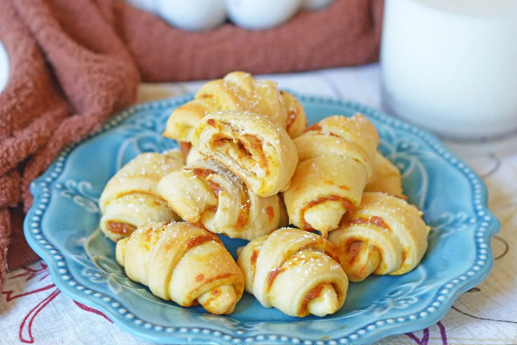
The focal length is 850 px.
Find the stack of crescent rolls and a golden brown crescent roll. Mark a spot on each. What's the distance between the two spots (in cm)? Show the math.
Stack of crescent rolls: at (259, 204), depth ≈ 43.9 cm
Golden brown crescent roll: at (238, 100), depth ≈ 46.7 cm
Gap across the image ≈ 5.7 cm
Depth gap = 46.7 - 43.9 = 2.8 cm
Total distance = √(gap across the image² + depth gap²) = √(5.7² + 2.8²) = 6.4 cm
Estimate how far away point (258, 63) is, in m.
0.632
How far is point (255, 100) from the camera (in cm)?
47.3
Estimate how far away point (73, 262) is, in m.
0.428
